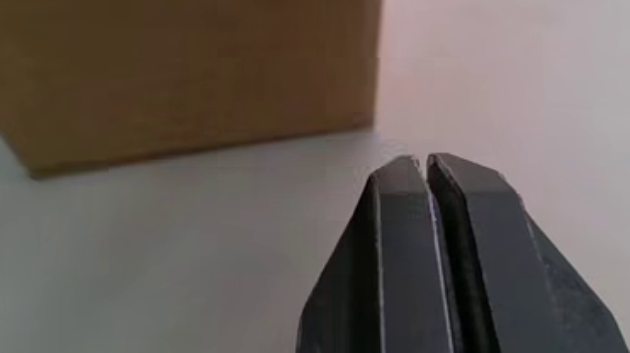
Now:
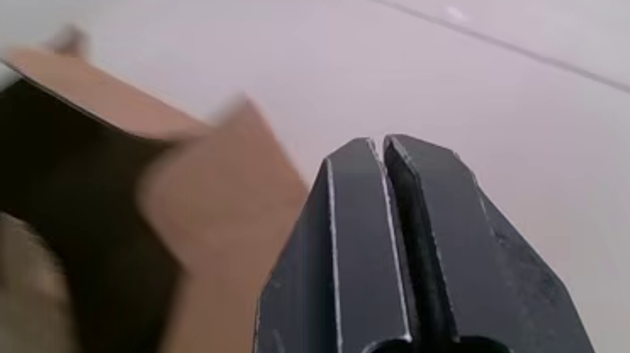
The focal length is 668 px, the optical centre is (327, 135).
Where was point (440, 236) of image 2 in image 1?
on the gripper
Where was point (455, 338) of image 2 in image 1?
on the gripper
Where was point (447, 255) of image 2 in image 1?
on the gripper
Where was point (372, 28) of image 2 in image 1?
out of view
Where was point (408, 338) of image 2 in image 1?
on the gripper
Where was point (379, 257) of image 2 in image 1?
on the gripper
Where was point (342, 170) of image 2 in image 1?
on the gripper
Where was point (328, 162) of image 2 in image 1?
on the gripper
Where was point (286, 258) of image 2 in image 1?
on the gripper
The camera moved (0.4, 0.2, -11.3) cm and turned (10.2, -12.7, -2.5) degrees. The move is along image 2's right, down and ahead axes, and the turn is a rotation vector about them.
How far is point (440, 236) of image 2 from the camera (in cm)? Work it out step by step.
In image 1: it moves with the camera, so can't triangulate
Estimated depth ≈ 6.7 cm
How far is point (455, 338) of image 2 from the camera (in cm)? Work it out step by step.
In image 1: it moves with the camera, so can't triangulate
Estimated depth ≈ 5.9 cm
